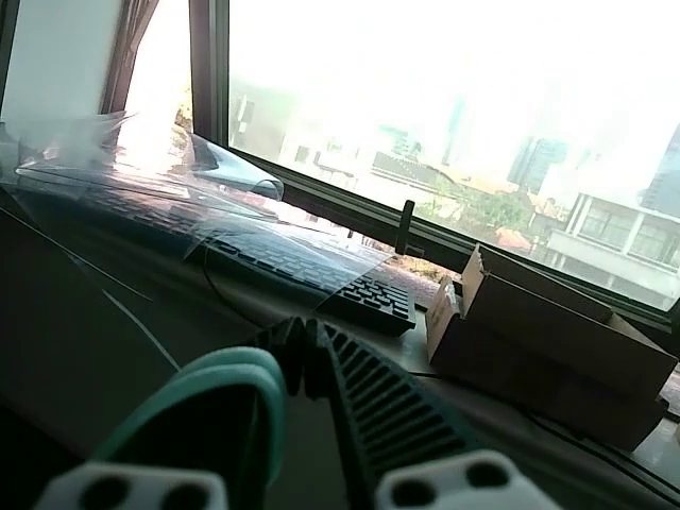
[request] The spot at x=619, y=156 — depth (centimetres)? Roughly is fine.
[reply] 83 centimetres.
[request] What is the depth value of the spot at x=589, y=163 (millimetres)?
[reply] I'd say 850 millimetres.
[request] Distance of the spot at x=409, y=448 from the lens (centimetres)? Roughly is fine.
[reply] Maybe 9 centimetres.
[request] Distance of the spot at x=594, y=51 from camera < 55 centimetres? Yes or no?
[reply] no
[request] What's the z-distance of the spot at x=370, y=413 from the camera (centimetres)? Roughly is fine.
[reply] I'd say 10 centimetres.
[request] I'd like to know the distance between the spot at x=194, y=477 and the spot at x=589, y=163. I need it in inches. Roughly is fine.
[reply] It comes to 36 inches.
